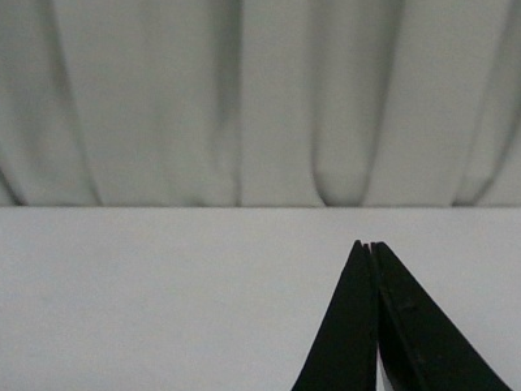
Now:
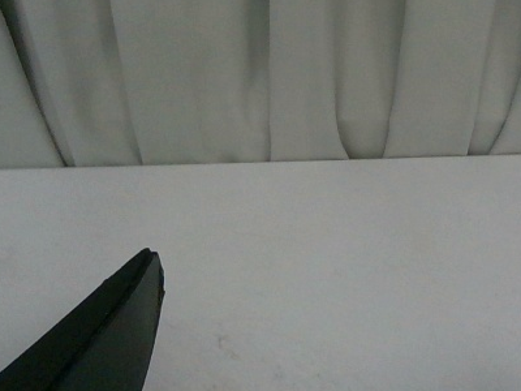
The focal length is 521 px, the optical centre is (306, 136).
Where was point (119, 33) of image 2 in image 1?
[71, 76]
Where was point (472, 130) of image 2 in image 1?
[458, 183]
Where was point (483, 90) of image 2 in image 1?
[472, 146]
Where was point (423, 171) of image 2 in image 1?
[403, 224]
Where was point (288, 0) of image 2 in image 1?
[262, 52]
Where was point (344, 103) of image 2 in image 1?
[321, 153]
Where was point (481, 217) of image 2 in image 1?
[462, 284]
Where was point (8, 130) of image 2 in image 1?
out of view
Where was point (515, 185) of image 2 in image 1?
[499, 245]
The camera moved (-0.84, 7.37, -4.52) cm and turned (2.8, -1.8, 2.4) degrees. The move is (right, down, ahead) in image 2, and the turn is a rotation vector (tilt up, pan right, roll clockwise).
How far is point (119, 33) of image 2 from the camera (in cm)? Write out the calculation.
Same point in image 1: (71, 76)
Lens distortion: small
With the camera's turn undone = (71, 76) rotated by (-2.8, 1.8, -2.4) degrees = (90, 112)
Disparity in y = 112 − 33 = 79 px
Pixels from centre = 112 − 136 = -24 px
Depth = (focal length × move down − pixels from centre × move ahead) ÷ disparity = (521 × 7.37 − (-24) × (-4.52)) ÷ 79 = (3839.77 − 108.48) ÷ 79 = 3731.29 ÷ 79 = 47.2 cm
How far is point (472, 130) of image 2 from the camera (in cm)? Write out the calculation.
Same point in image 1: (458, 183)
Lens distortion: small
With the camera's turn undone = (458, 183) rotated by (-2.8, 1.8, -2.4) degrees = (479, 203)
Disparity in y = 203 − 130 = 73 px
Pixels from centre = 203 − 136 = 67 px
Depth = (focal length × move down − pixels from centre × move ahead) ÷ disparity = (521 × 7.37 − 67 × (-4.52)) ÷ 73 = (3839.77 − (-302.84)) ÷ 73 = 4142.61 ÷ 73 = 56.7 cm
